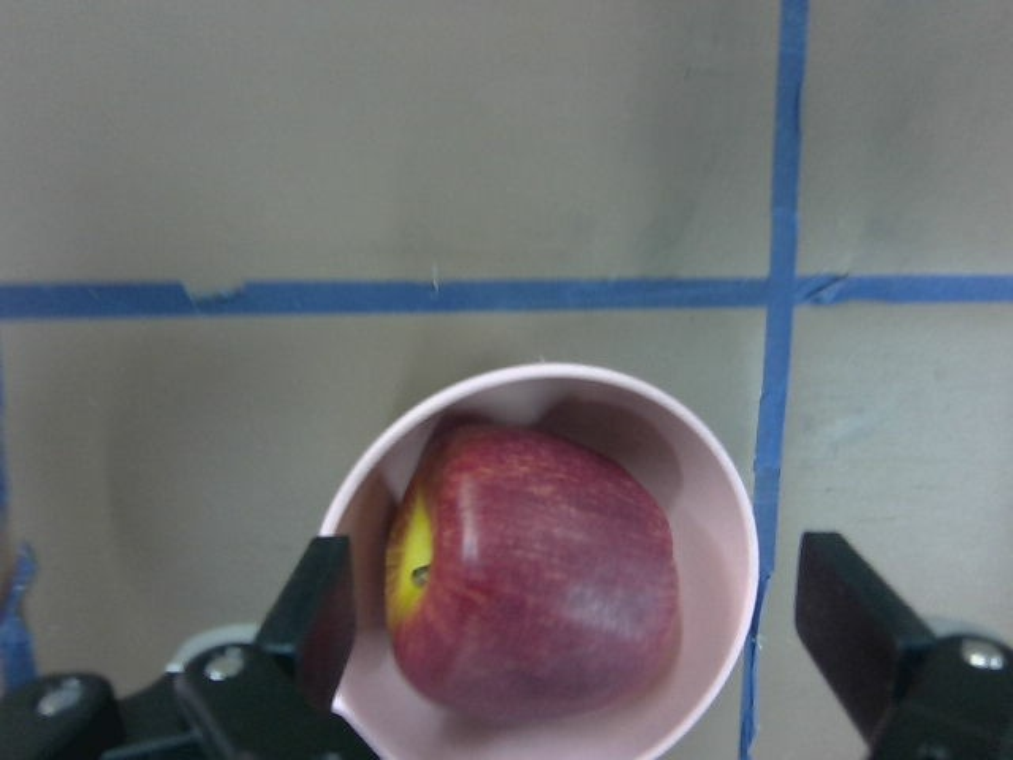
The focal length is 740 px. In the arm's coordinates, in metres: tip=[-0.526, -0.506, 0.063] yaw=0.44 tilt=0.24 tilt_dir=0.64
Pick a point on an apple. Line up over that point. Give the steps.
Apple: pixel (532, 589)
Where the gripper would land: (552, 529)
Offset right in the picture ≈ -0.006 m
Offset up in the picture ≈ -0.013 m
Picture right, in the arm's axes = (cos(yaw), sin(yaw)) = (cos(0.44), sin(0.44)) = (0.905, 0.426)
Picture up, in the arm's axes = (-sin(yaw), cos(yaw)) = (-0.426, 0.905)
Move = offset right * picture right + offset up * picture up = -0.006 * (0.905, 0.426) + (-0.013) * (-0.426, 0.905) = (0.000, -0.014) m
Goal = tip + move = (-0.526, -0.506) + (0.000, -0.014) = (-0.526, -0.520) m
Length of the move = sqrt(0.000^2 + (-0.014)^2) = 0.014 m
Lined up to begin with (within 0.02 m)? 0.014 < 0.02, so yes
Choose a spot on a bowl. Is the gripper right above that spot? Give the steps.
Bowl: pixel (607, 410)
Where the gripper would land: (552, 529)
Offset right in the picture ≈ 0.025 m
Offset up in the picture ≈ 0.022 m
Picture right, in the arm's axes = (cos(yaw), sin(yaw)) = (cos(0.44), sin(0.44)) = (0.905, 0.426)
Picture up, in the arm's axes = (-sin(yaw), cos(yaw)) = (-0.426, 0.905)
Move = offset right * picture right + offset up * picture up = 0.025 * (0.905, 0.426) + 0.022 * (-0.426, 0.905) = (0.013, 0.031) m
Goal = tip + move = (-0.526, -0.506) + (0.013, 0.031) = (-0.513, -0.475) m
Length of the move = sqrt(0.013^2 + 0.031^2) = 0.034 m
Lined up (within 0.02 m)? 0.034 >= 0.02, so no
